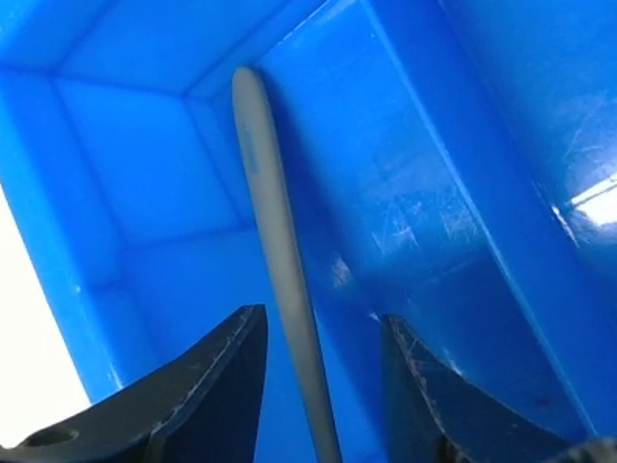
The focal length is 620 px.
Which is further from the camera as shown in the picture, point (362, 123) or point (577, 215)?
point (362, 123)

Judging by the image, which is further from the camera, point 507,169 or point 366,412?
point 366,412

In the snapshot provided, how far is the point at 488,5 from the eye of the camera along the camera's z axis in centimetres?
16.5

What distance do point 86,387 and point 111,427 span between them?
7.0cm

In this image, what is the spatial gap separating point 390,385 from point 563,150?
0.082 m

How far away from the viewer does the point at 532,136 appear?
0.161m

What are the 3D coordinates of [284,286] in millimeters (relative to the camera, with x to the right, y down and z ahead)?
(-7, 15, 171)

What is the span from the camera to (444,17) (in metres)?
0.169

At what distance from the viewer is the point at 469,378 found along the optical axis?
0.174m

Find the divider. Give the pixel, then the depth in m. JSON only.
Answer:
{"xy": [482, 170], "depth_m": 0.134}

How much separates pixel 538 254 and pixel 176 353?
8.9cm

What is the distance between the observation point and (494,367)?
0.558 ft

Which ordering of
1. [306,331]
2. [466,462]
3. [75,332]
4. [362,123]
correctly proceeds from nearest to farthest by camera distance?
[466,462], [75,332], [306,331], [362,123]

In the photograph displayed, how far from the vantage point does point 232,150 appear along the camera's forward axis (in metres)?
0.199

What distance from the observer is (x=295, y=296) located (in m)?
0.169

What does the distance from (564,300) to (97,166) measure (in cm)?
11.9

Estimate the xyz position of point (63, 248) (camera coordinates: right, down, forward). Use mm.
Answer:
(-56, 4, 144)

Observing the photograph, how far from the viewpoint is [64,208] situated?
5.79 inches
